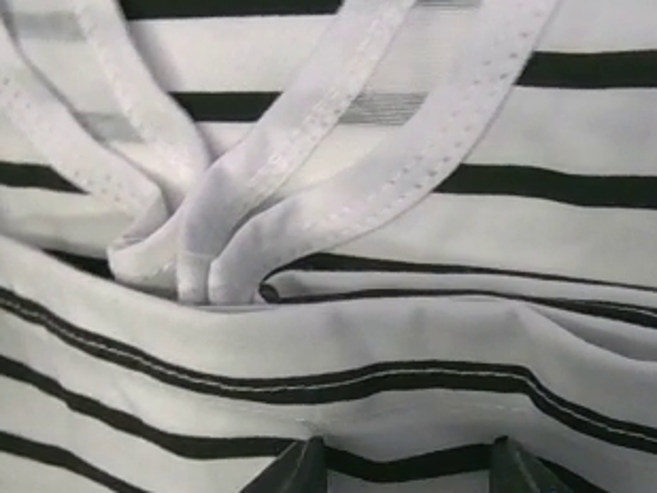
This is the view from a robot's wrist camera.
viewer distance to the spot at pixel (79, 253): 175 mm
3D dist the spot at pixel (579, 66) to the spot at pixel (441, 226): 33 mm
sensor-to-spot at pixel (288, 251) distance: 151 mm
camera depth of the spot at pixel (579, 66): 126 mm
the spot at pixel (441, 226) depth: 140 mm
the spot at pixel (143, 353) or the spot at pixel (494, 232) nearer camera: The spot at pixel (494, 232)
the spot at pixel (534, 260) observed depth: 134 mm
